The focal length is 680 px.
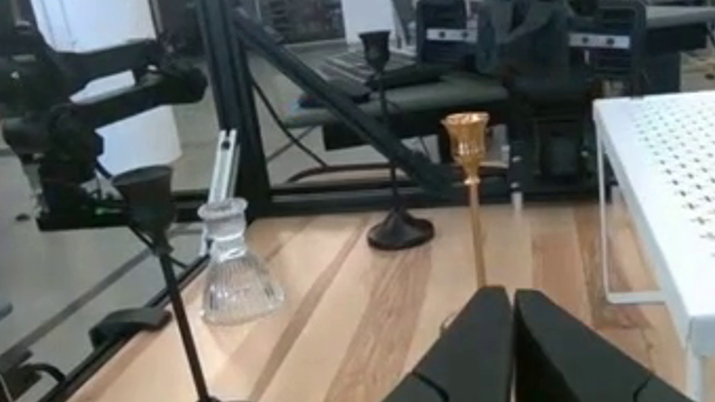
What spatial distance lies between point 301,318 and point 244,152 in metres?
0.299

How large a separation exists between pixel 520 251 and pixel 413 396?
1.892ft

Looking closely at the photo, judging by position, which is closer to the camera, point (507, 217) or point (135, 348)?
point (135, 348)

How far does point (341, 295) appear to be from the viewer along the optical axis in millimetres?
591

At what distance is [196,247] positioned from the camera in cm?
76.8

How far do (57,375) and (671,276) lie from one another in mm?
446

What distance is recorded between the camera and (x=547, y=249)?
61.6 cm

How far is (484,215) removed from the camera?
0.727 metres

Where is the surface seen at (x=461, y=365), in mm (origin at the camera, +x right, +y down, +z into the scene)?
(12, 18, 75)

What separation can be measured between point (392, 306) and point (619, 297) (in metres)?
0.180

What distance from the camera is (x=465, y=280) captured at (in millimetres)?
585

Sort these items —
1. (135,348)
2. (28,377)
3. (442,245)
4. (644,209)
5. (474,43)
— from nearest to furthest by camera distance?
1. (644,209)
2. (28,377)
3. (135,348)
4. (474,43)
5. (442,245)

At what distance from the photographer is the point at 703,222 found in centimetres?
23.7

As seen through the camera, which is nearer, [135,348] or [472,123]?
[472,123]

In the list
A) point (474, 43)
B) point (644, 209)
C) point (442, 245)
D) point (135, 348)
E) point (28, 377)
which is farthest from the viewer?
point (442, 245)

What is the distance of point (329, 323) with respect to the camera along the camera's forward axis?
1.796ft

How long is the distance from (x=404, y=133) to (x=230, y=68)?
362mm

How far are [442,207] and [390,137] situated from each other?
0.099 metres

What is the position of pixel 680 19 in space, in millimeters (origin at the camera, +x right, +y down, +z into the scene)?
(534, -300, 1076)

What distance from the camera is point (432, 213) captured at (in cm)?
76.1

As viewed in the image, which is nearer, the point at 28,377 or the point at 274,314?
the point at 28,377

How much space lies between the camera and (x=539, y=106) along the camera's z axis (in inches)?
29.04

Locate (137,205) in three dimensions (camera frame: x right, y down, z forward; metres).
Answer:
(-0.111, 0.002, 0.369)
